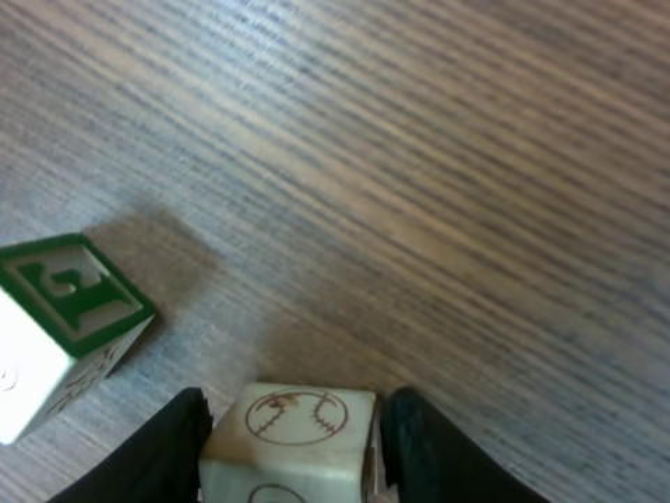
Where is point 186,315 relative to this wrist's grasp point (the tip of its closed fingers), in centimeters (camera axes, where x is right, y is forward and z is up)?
(-2.9, 1.4, 1.8)

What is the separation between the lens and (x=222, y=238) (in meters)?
0.10

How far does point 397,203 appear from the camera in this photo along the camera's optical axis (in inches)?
3.72

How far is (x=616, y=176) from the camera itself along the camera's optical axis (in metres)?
0.09

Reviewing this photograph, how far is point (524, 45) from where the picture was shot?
0.278ft

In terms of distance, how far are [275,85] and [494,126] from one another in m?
0.04

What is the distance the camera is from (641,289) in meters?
0.09

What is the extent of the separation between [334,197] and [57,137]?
2.76 inches

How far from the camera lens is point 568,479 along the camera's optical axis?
0.327 feet

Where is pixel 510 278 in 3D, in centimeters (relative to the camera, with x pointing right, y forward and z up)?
(3.5, 9.4, -0.5)

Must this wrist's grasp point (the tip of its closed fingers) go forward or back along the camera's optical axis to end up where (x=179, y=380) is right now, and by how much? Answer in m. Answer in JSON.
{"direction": "forward", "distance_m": 0.019}

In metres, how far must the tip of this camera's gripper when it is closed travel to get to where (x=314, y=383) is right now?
0.01

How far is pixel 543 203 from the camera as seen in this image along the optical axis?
9.0cm

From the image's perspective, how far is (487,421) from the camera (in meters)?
0.10

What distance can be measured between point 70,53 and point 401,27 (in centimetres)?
7.6

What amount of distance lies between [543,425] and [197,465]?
0.07m

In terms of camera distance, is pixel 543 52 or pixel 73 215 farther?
pixel 73 215

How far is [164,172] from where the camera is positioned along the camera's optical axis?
103mm

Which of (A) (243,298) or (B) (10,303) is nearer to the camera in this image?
(B) (10,303)

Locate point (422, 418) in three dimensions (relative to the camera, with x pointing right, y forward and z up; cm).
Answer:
(1.5, 7.9, -2.9)

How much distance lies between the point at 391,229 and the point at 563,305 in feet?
0.12

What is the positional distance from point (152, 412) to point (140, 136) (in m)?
0.07

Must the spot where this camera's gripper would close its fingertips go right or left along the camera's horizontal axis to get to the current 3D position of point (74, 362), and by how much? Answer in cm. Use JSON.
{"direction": "left", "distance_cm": 4.2}

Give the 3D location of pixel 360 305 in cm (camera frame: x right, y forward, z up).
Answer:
(0.5, 10.0, -1.2)
